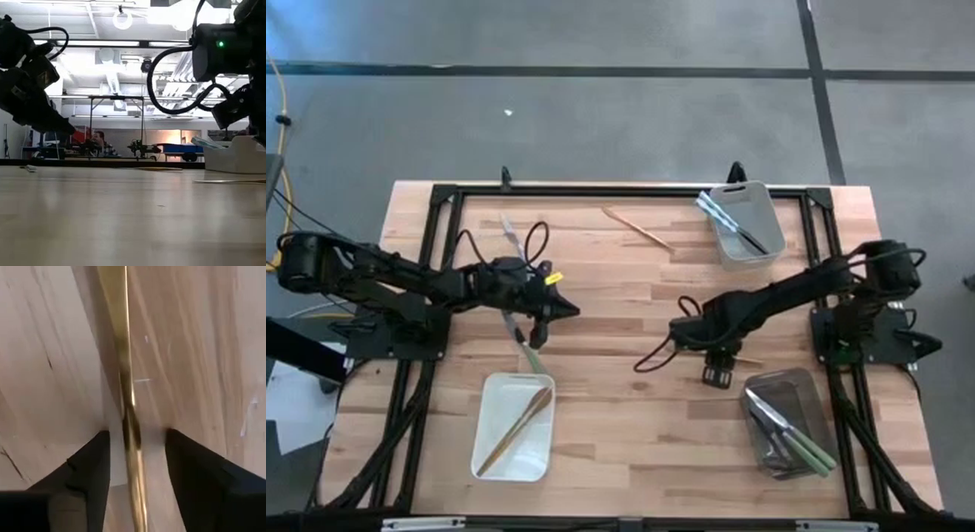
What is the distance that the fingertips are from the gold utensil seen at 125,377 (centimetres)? approximately 3.2 centimeters
